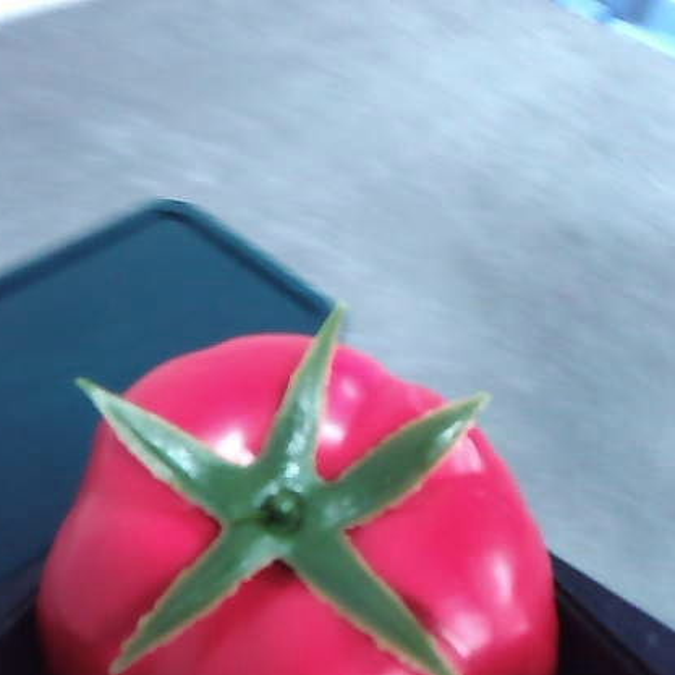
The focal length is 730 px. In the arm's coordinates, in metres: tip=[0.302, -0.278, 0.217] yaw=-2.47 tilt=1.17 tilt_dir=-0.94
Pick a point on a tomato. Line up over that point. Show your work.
Tomato: at (295, 567)
Going straight down, the gripper lands at: (304, 565)
Gap right in the picture ≈ -0.003 m
Gap up in the picture ≈ -0.015 m
Picture right, in the arm's axes = (cos(yaw), sin(yaw)) = (cos(-2.47), sin(-2.47)) = (-0.783, -0.622)
Picture up, in the arm's axes = (-sin(yaw), cos(yaw)) = (0.622, -0.783)
Move = gap right × picture right + gap up × picture up = -0.003 × (-0.783, -0.622) + (-0.015) × (0.622, -0.783) = (-0.007, 0.014) m
New position = tip + move = (0.302, -0.278) + (-0.007, 0.014) = (0.295, -0.264) m
Distance to move = √((-0.007)² + 0.014²) = 0.016 m
Lined up before moving (within 0.02 m)? 0.016 < 0.02, so yes
